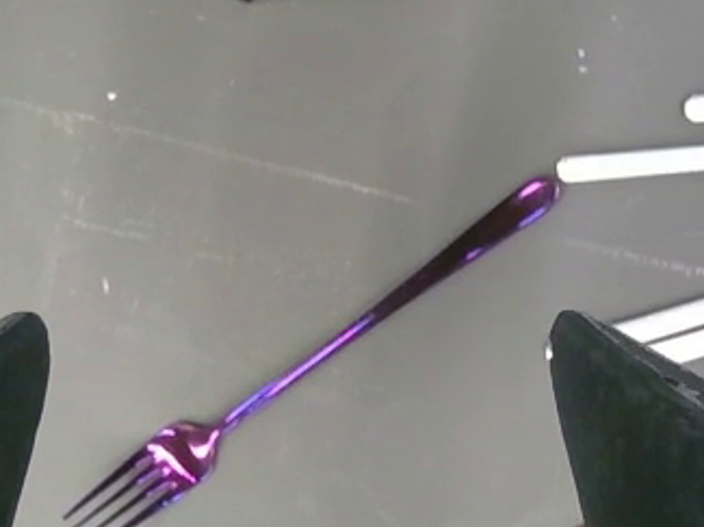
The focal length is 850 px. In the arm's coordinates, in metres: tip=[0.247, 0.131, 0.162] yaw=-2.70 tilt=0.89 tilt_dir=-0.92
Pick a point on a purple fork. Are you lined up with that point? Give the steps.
Purple fork: pixel (176, 458)
Where the gripper would land, going straight down: (408, 270)
Offset right in the picture ≈ -0.087 m
Offset up in the picture ≈ -0.073 m
Picture right, in the arm's axes = (cos(yaw), sin(yaw)) = (cos(-2.70), sin(-2.70)) = (-0.904, -0.427)
Picture up, in the arm's axes = (-sin(yaw), cos(yaw)) = (0.427, -0.904)
Move = offset right * picture right + offset up * picture up = -0.087 * (-0.904, -0.427) + (-0.073) * (0.427, -0.904) = (0.047, 0.103) m
New position = tip + move = (0.247, 0.131) + (0.047, 0.103) = (0.294, 0.234) m
Distance to move = sqrt(0.047^2 + 0.103^2) = 0.113 m
Lined up (within 0.02 m)? 0.113 >= 0.02, so no
